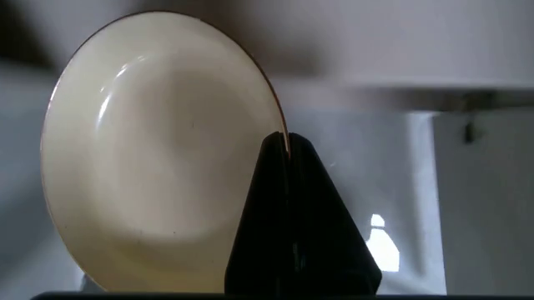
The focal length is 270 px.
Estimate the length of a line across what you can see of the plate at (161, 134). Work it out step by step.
Actual span ≈ 14.8 cm
Endpoints: (100, 284), (206, 24)
Span in the image = √((206 − 100)² + (284 − 24)²) = 281 px
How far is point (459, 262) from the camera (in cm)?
38.7
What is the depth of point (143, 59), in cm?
15.5
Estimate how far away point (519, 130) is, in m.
0.247
